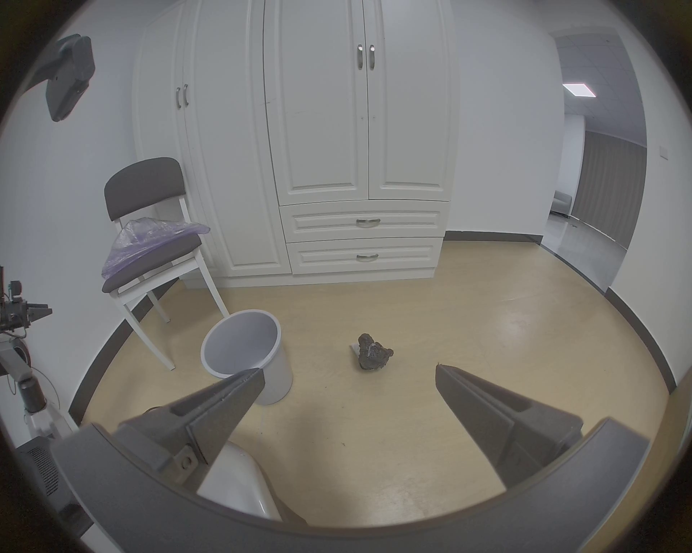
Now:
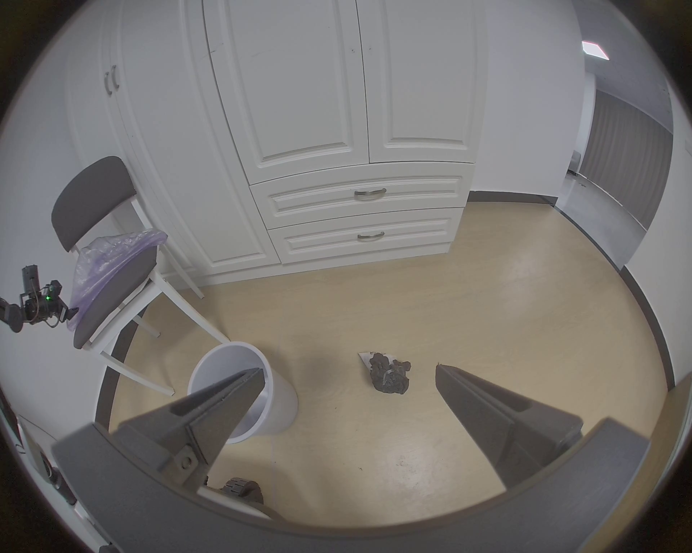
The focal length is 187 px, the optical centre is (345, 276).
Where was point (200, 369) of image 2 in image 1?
[218, 328]
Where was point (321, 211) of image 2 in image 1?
[330, 232]
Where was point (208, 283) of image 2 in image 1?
[224, 285]
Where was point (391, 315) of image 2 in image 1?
[380, 320]
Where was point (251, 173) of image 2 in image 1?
[282, 197]
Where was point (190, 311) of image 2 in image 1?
[214, 290]
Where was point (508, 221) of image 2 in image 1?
[491, 256]
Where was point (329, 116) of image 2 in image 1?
[343, 163]
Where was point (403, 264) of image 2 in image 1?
[393, 284]
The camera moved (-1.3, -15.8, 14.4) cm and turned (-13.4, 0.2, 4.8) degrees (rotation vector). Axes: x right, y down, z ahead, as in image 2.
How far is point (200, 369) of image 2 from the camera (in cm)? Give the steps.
Same point in image 1: (218, 328)
Lens distortion: too large to triangulate
Estimated depth ≈ 35.2 cm
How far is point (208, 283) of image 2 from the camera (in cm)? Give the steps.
Same point in image 1: (224, 285)
Lens distortion: too large to triangulate
Estimated depth ≈ 86.3 cm
